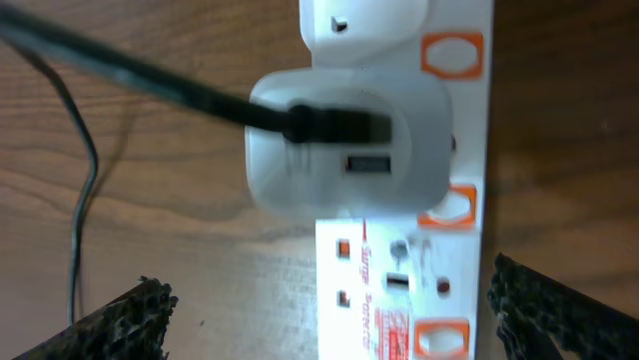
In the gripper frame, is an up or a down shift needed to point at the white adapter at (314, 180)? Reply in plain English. To aim directly at the white adapter at (314, 180), the end effector must shift, in its own frame, up.
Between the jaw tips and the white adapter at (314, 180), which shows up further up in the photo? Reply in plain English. In the photo, the white adapter at (314, 180) appears further up.
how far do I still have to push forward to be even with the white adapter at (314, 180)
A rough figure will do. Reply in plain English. To be level with the white adapter at (314, 180), the gripper must still advance 2 centimetres.
